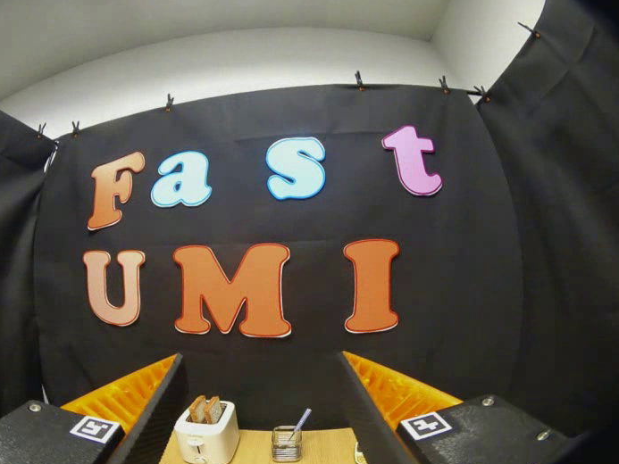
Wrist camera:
Q: which is deeper point (104, 112) or point (166, 301)
Reply in plain English.
A: Point (104, 112) is deeper.
Q: camera to point (213, 163) distance pls
Answer in centimetres. Reply in plain English.
A: Looks like 87.5 cm.
Q: What's the distance to point (242, 300) from the camera position (centimetres)? Reply in plain English.
A: It's 73.7 cm away.
Q: Depth estimate for point (49, 252), please. Answer in centimetres. Reply in plain English.
A: About 80.1 cm.
Q: How far into the scene is point (179, 347), counting from the camera (centimetres)? Reply in plain English.
A: It's about 71.6 cm away.
Q: how far is point (504, 209) from point (49, 252) in real life
Answer in centimetres. Reply in plain English.
A: They're about 168.3 cm apart.
Q: please estimate depth for point (504, 209)
Answer in centimetres. Reply in plain English.
A: Around 84.3 cm.
Q: I need the actual distance from point (104, 112) to point (242, 300), not the on-screen one. Answer in centimetres. Reply in plain English.
A: Estimated: 153.4 cm.
